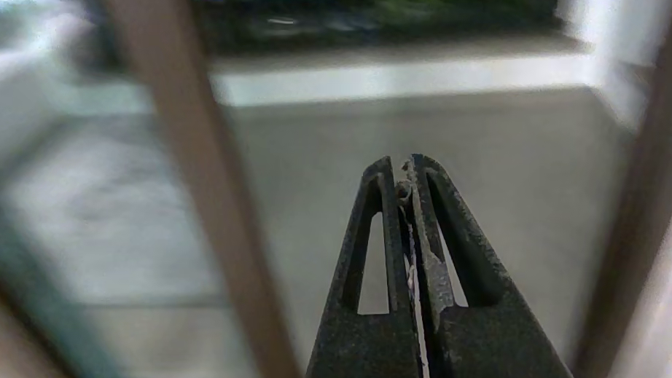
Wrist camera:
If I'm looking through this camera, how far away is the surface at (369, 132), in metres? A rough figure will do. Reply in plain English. The surface at (369, 132) appears at a camera distance of 1.87 m.
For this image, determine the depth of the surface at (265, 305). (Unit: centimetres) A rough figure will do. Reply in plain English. The distance from the camera to the surface at (265, 305) is 76 cm.
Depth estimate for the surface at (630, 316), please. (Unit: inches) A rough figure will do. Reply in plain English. From the lens, the surface at (630, 316) is about 26 in away.
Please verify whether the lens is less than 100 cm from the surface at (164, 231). yes
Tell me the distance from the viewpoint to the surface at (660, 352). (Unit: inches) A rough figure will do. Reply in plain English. The surface at (660, 352) sits 23 in from the camera.
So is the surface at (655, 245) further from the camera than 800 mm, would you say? no
